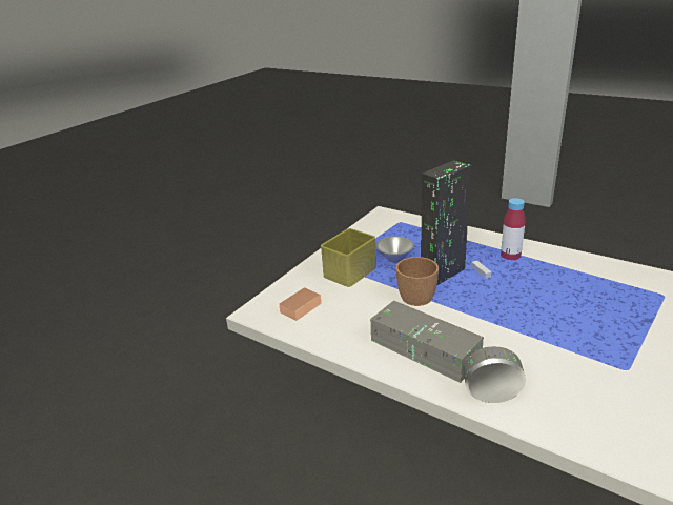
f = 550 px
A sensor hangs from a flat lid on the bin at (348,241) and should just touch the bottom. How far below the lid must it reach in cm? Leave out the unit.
6.9

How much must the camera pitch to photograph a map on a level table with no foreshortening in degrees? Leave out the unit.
61

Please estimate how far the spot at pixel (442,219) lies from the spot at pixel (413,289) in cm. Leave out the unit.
14.2

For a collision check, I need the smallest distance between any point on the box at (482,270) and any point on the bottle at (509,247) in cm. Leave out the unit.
6.7

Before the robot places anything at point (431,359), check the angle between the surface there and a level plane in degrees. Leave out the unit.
90

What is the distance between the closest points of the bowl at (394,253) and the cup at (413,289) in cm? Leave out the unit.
7.3

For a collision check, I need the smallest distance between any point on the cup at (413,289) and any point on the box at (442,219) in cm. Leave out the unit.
1.5

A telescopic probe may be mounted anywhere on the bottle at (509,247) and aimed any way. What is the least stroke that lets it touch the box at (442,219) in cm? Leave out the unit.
9.7

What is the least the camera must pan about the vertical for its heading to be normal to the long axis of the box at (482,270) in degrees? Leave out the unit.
69

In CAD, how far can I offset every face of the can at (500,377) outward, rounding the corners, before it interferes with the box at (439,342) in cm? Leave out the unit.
1.0

